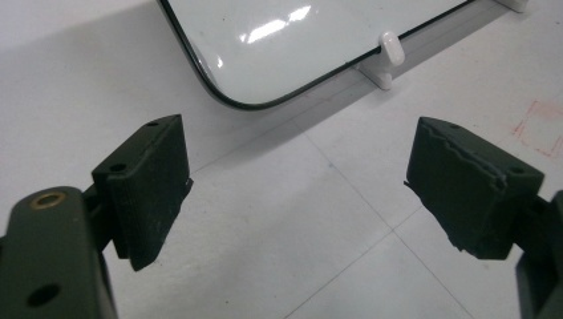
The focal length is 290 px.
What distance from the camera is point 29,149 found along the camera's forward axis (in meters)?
0.177

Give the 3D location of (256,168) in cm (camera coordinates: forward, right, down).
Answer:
(17.2, -1.5, 0.5)

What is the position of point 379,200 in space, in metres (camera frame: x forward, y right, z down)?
(0.163, 0.055, 0.023)

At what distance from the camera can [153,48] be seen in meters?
0.229

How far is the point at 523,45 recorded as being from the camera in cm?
23.7

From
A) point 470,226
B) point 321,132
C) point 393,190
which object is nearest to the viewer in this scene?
point 470,226

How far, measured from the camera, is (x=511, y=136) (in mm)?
188

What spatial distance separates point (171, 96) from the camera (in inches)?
7.97

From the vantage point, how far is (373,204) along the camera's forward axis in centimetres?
16.2

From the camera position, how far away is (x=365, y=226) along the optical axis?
0.155 meters

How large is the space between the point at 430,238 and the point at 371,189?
4.0 centimetres

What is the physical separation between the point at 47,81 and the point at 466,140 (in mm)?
262

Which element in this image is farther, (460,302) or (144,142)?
(460,302)

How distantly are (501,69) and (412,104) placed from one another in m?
0.086

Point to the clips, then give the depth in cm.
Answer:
[392,51], 18.2 cm

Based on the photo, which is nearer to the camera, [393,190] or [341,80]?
[393,190]

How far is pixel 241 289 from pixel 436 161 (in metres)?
0.103

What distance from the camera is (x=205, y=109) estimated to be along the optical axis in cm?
19.7
